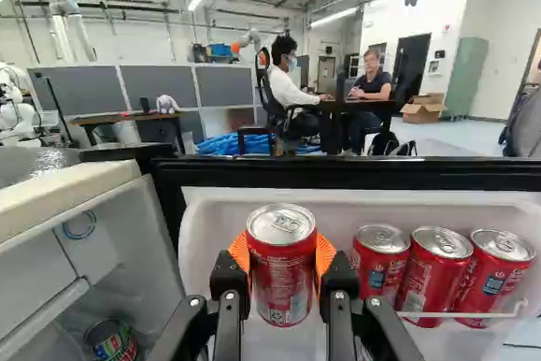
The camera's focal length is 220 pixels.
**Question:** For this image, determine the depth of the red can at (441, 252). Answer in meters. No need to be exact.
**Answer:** Its depth is about 0.22 m.

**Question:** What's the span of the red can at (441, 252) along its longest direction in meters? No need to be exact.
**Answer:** close to 0.09 m

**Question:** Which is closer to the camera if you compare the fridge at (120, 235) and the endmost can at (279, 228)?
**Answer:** The endmost can, it seems.

